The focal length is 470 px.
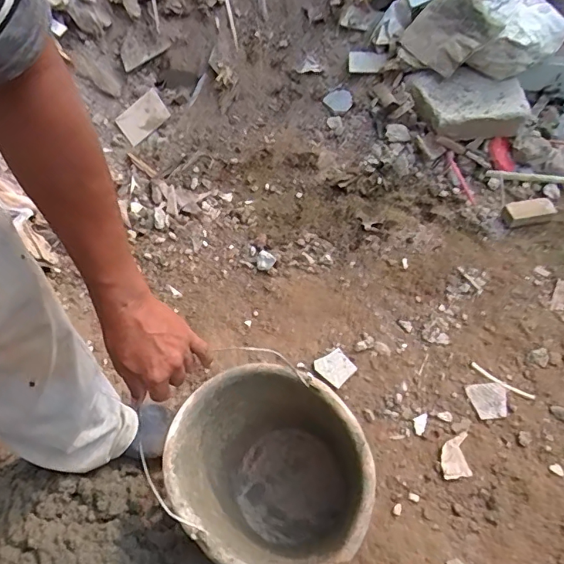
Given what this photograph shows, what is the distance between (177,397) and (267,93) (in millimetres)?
910

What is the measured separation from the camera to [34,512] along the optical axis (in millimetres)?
695

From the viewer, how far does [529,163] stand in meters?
1.169

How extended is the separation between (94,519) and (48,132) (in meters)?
0.591

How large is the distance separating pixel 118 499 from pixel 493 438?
2.131ft

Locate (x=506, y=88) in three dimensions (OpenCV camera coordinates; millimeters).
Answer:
(545, -470, 1156)

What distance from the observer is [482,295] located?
1032 millimetres

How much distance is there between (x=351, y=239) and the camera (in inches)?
43.11

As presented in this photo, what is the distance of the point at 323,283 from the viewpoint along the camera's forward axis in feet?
3.409

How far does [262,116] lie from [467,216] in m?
0.625

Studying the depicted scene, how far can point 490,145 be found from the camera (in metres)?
1.158

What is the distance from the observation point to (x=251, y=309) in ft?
3.242

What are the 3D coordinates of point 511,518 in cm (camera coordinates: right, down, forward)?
(37.3, 38.4, 76.5)

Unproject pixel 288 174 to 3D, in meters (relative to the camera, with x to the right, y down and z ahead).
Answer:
(0.017, -0.285, 1.244)

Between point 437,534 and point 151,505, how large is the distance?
1.523ft

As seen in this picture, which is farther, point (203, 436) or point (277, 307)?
point (277, 307)

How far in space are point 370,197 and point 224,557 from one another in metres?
0.870

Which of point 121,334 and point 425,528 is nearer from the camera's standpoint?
point 121,334

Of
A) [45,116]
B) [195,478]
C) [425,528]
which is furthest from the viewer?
[425,528]

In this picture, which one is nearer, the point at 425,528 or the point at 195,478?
the point at 195,478

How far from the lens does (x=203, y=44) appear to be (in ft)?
4.336

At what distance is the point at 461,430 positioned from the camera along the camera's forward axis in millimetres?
848

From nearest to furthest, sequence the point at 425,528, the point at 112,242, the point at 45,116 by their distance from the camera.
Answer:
the point at 45,116 < the point at 112,242 < the point at 425,528
